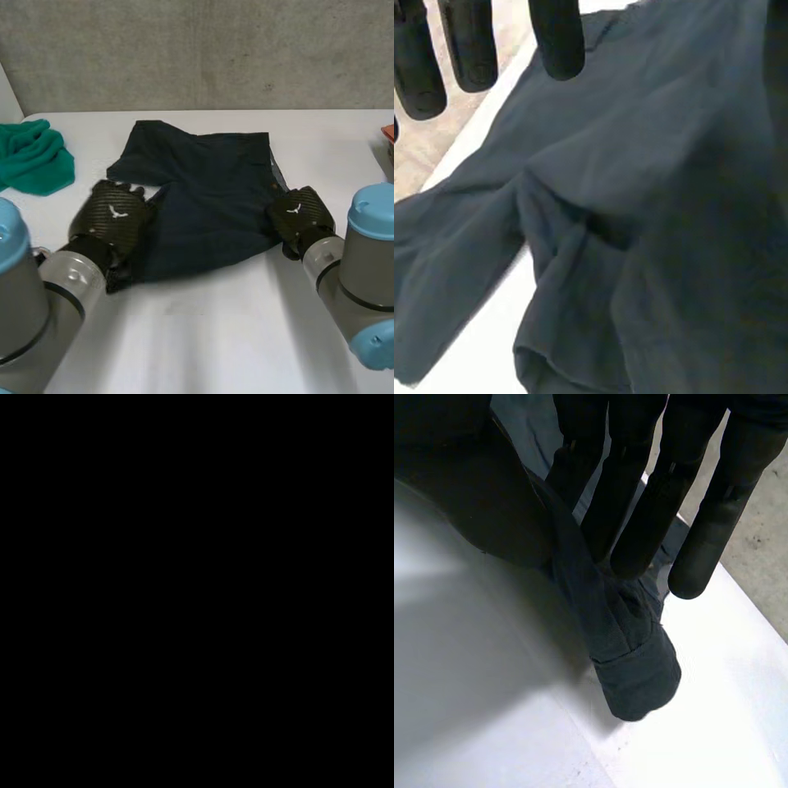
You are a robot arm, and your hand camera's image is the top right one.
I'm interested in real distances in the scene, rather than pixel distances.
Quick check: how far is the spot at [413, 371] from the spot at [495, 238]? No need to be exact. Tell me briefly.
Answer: ~12 cm
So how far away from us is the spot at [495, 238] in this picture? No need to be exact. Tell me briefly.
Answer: The camera is 40 cm from the spot at [495, 238].
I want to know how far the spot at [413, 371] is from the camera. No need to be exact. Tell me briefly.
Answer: About 39 cm.
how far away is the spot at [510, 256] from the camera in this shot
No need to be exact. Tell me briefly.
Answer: That's 40 cm.
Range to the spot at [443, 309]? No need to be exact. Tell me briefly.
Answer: About 40 cm.
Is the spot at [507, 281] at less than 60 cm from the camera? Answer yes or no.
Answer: Yes
